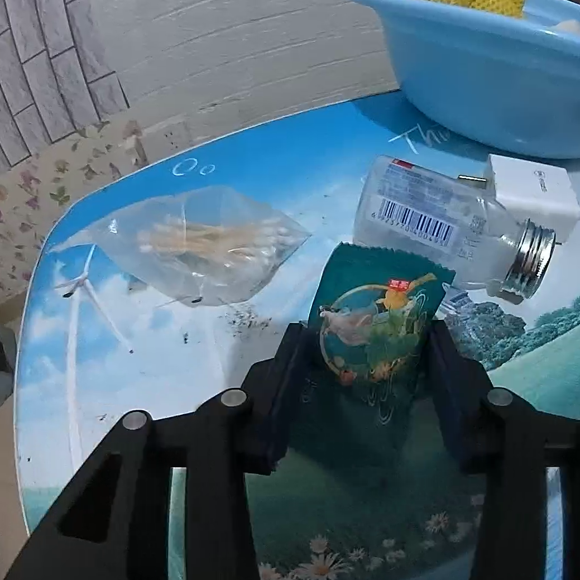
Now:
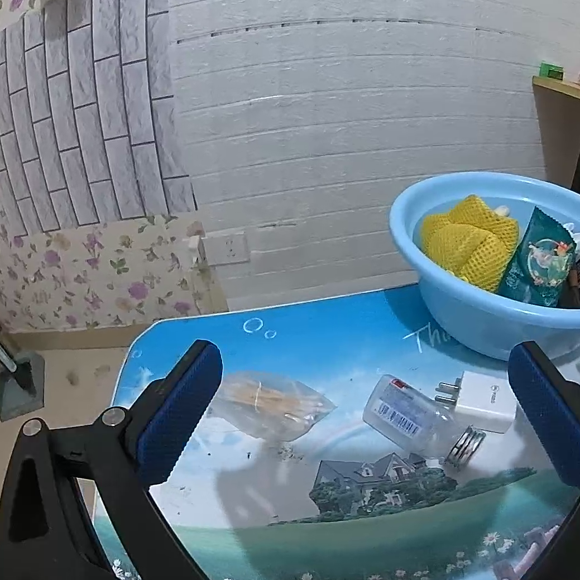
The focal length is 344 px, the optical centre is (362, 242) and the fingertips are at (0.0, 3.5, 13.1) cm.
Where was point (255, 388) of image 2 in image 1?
[181, 228]
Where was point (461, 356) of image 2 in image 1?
[473, 155]
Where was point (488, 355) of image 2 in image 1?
[508, 149]
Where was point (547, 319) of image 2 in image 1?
out of view
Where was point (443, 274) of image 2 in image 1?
[446, 9]
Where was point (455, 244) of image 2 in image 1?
out of view
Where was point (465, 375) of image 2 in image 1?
[494, 159]
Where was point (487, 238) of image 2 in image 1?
out of view
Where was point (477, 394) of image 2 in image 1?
[520, 181]
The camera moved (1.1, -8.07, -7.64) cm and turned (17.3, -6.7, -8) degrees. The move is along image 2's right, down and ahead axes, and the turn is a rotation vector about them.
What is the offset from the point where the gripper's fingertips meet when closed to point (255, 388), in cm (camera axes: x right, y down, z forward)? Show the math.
Match in image 1: (181, 228)
Lens distortion: too large to triangulate
Estimated depth ≈ 21.0 cm
Right of the camera ≈ -7.3 cm
Down from the camera ≈ 9.9 cm
From the fingertips = (right, down, depth) − fingertips = (-7.3, 9.9, 21.0) − (0.0, 3.5, 13.1) = (-7.3, 6.4, 7.9) cm
Between the fingers? no
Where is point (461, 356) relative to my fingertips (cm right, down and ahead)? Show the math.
Match in image 1: (473, 155)
Lens distortion: too large to triangulate
Estimated depth ≈ 27.9 cm
Right of the camera ≈ 8.6 cm
Down from the camera ≈ 9.9 cm
From the fingertips = (right, down, depth) − fingertips = (8.6, 9.9, 27.9) − (0.0, 3.5, 13.1) = (8.6, 6.4, 14.8) cm
Between the fingers? no
